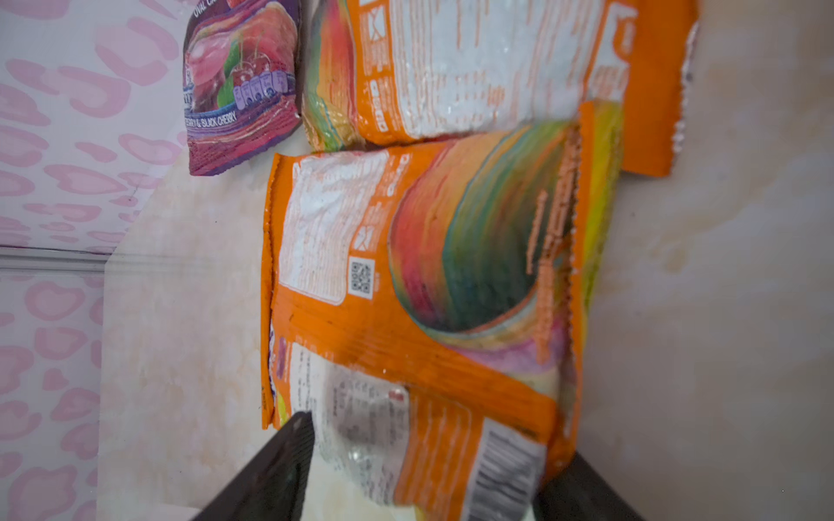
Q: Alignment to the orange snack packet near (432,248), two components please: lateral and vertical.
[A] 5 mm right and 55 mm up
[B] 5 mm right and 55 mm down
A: [A]
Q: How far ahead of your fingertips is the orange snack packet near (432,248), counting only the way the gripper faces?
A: 11 mm
